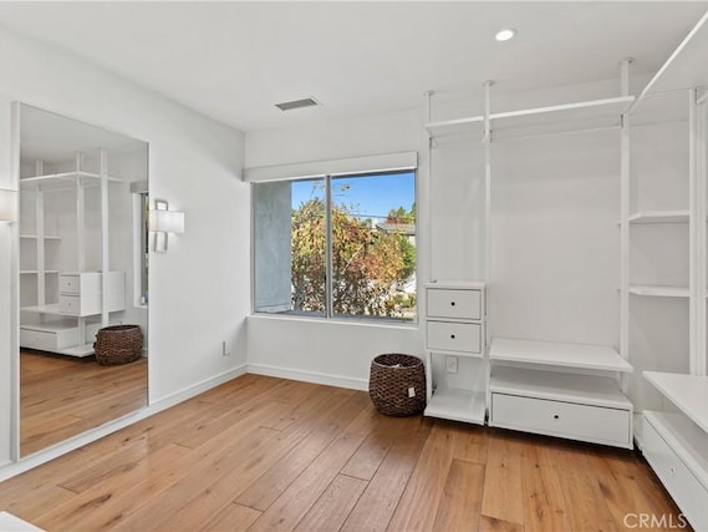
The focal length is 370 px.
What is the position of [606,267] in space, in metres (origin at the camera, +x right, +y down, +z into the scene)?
(1.83, 0.01, 2.68)

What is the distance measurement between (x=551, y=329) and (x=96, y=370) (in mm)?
3278

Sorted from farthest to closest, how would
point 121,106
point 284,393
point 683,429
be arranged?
point 284,393 → point 121,106 → point 683,429

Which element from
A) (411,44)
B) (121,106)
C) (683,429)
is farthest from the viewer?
(121,106)

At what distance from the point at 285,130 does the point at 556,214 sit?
2.59 meters

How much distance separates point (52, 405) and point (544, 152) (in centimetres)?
374

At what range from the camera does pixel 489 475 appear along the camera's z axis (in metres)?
2.07

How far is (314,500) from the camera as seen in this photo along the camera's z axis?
1.88m

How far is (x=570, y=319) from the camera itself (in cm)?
277

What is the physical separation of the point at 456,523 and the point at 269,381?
2328mm

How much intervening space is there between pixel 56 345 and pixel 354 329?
2152 millimetres

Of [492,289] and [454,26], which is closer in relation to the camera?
[454,26]

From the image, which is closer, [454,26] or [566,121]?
[454,26]

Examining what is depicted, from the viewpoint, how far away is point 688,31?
2.08m

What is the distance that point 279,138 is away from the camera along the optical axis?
3.78m

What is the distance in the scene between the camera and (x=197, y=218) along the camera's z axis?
335cm

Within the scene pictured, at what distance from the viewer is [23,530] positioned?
124 centimetres

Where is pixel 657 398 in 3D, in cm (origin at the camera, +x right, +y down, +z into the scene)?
(211, 92, 257)

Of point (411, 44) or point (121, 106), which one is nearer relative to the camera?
point (411, 44)

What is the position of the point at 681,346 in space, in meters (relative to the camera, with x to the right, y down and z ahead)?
(2.23, 0.55, 2.52)

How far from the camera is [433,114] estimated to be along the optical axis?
3127 mm

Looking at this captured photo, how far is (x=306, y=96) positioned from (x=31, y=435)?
2.88 metres

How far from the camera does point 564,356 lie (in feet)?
7.88
